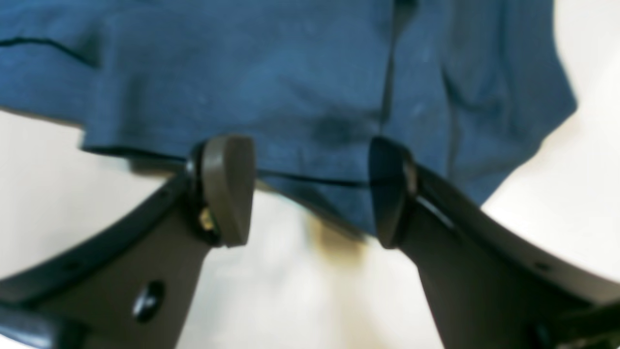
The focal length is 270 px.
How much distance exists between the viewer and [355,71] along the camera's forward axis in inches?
5.50

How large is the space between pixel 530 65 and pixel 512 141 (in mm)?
40

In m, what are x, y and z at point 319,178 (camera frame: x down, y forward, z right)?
(0.002, 0.145, 0.005)

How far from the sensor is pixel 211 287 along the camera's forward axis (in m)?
0.17

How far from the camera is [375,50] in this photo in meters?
0.14

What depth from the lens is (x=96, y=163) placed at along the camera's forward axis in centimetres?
17.2

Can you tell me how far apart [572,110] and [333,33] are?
12.7 cm

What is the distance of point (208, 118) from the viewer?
0.508 feet

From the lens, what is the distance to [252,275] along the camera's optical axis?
0.16 metres

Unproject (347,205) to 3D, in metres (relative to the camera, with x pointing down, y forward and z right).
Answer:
(0.017, 0.145, 0.020)

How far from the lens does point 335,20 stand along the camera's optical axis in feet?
0.48

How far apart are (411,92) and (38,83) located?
0.24 m

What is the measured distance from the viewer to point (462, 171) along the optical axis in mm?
136

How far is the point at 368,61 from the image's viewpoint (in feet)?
0.46

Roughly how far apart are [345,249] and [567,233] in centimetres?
11.3

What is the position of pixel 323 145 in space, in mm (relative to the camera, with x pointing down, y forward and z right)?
(-16, 145, 7)

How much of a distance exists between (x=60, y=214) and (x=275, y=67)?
0.17 meters

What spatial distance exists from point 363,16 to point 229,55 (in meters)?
0.08
